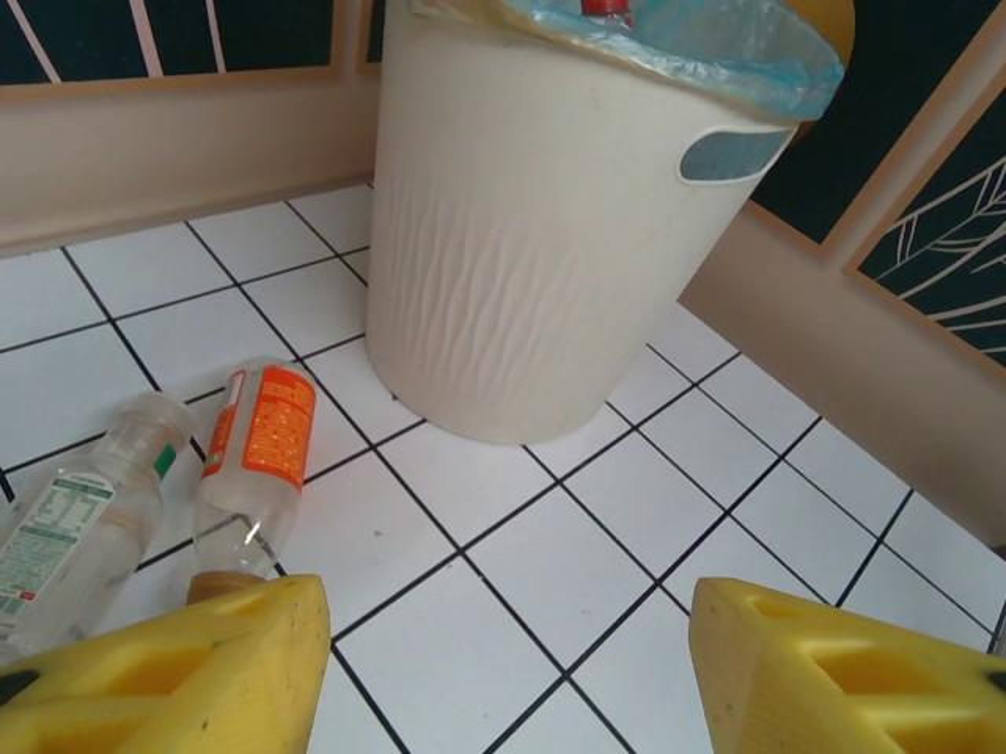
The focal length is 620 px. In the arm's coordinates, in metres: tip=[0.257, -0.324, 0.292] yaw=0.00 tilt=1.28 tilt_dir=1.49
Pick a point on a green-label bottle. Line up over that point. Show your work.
Green-label bottle: pixel (79, 527)
Going straight down, the gripper lands: below the image
Error right in the image ≈ -0.155 m
Error up in the image ≈ 0.123 m
Image right, in the arm's axes = (cos(yaw), sin(yaw)) = (cos(0.00), sin(0.00)) = (1.000, 0.000)
Image up, in the arm's axes = (-sin(yaw), cos(yaw)) = (0.000, 1.000)
Move = error right × image right + error up × image up = -0.155 × (1.000, 0.000) + 0.123 × (0.000, 1.000) = (-0.155, 0.123) m
Target = tip + move = (0.257, -0.324) + (-0.155, 0.123) = (0.102, -0.201) m
Length of the move = √((-0.155)² + 0.123²) = 0.198 m
Lined up already (within 0.02 m)? 0.198 ≥ 0.02, so no
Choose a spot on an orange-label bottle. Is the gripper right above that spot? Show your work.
Orange-label bottle: pixel (260, 448)
Going straight down, the gripper lands: below the image
Error right in the image ≈ -0.085 m
Error up in the image ≈ 0.186 m
Image right, in the arm's axes = (cos(yaw), sin(yaw)) = (cos(0.00), sin(0.00)) = (1.000, 0.000)
Image up, in the arm's axes = (-sin(yaw), cos(yaw)) = (0.000, 1.000)
Move = error right × image right + error up × image up = -0.085 × (1.000, 0.000) + 0.186 × (0.000, 1.000) = (-0.085, 0.186) m
Target = tip + move = (0.257, -0.324) + (-0.085, 0.186) = (0.172, -0.138) m
Length of the move = √((-0.085)² + 0.186²) = 0.205 m
Lined up (within 0.02 m)? 0.205 ≥ 0.02, so no
